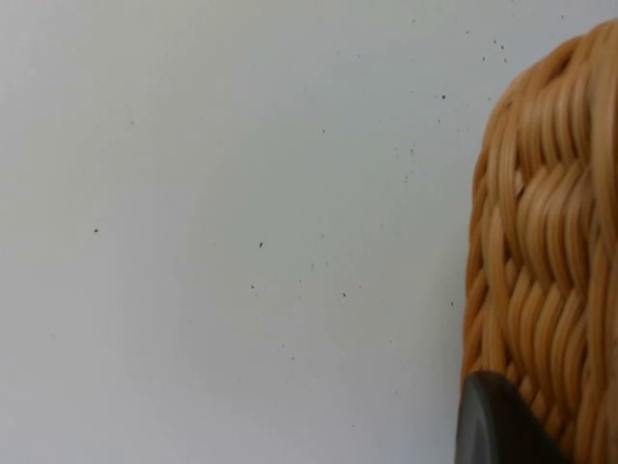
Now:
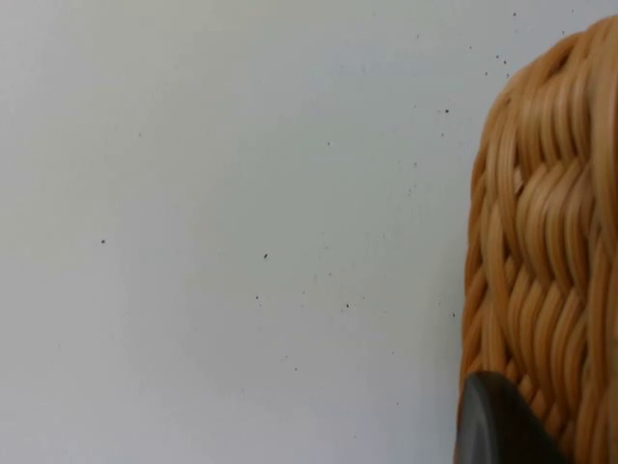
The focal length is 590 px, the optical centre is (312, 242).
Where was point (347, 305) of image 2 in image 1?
[343, 295]
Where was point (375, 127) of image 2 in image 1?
[371, 114]
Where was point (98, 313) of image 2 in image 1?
[90, 305]
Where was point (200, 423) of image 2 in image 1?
[195, 416]
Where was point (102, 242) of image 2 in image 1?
[93, 232]
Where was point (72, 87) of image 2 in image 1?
[60, 74]
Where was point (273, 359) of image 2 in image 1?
[269, 350]
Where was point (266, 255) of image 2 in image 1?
[259, 244]
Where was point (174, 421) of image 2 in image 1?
[168, 414]
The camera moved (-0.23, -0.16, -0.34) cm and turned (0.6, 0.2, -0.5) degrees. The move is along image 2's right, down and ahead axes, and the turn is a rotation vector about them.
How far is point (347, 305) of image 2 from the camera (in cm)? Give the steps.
In image 1: (343, 295)
Lens distortion: small
Without the rotation = (343, 295) rotated by (-0.6, -0.2, 0.5) degrees = (340, 301)
Shift in x = 340 - 347 = -7 px, too small to triangulate
Estimated depth ≈ 21.4 cm
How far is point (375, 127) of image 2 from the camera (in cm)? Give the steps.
In image 1: (371, 114)
Lens distortion: small
Without the rotation = (371, 114) rotated by (-0.6, -0.2, 0.5) degrees = (370, 121)
Shift in y = 121 - 127 = -6 px, too small to triangulate
Estimated depth ≈ 21.4 cm
